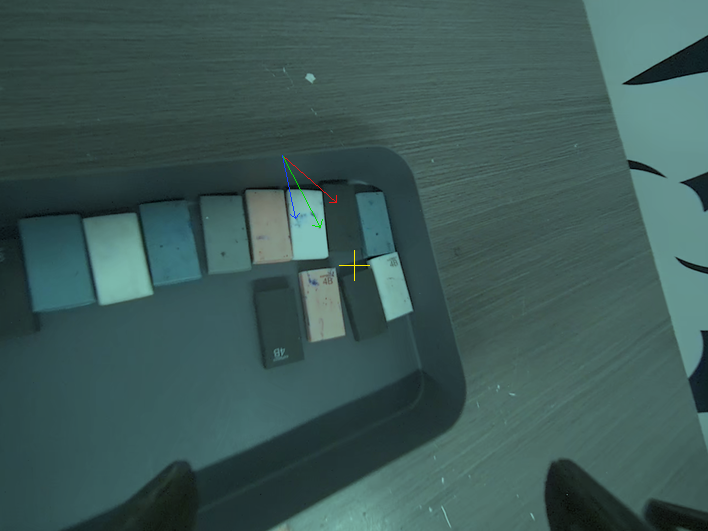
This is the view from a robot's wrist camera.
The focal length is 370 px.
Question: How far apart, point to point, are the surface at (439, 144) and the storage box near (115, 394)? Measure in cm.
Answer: 29.4cm.

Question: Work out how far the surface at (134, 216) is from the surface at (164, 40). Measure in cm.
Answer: 11.5cm.

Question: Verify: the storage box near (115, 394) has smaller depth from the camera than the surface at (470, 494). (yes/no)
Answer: Yes.

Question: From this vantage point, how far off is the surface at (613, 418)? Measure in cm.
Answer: 37.0cm.

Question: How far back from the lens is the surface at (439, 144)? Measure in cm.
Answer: 32.8cm.

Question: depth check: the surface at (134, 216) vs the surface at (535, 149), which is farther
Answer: The surface at (535, 149).

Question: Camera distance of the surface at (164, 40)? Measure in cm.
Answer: 24.2cm.

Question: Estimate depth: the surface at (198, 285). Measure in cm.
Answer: 22.3cm.

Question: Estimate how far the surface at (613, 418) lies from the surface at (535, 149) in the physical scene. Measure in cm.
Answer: 27.7cm.

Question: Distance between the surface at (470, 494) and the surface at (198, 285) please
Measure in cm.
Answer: 25.3cm.

